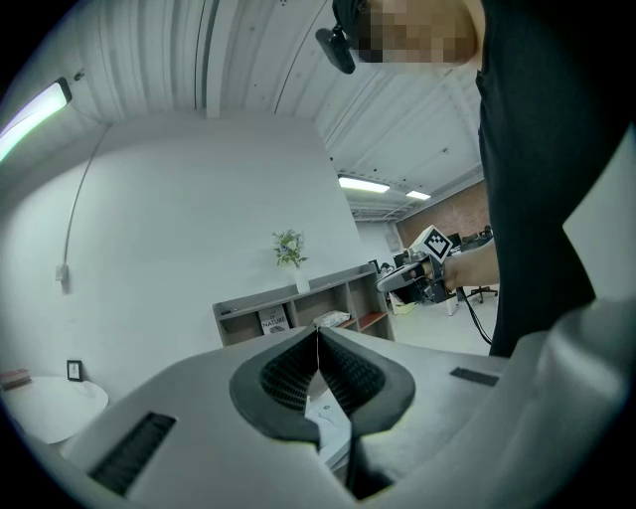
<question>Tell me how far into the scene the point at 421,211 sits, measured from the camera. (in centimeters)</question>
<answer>About 492.5 cm</answer>
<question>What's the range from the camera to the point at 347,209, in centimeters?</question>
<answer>About 114.4 cm</answer>
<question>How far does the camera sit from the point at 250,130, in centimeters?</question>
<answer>About 94.6 cm</answer>
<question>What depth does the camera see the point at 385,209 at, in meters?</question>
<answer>About 4.765 m</answer>
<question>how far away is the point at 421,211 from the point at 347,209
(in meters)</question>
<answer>About 5.447 m</answer>
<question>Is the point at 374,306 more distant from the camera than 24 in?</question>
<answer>Yes</answer>
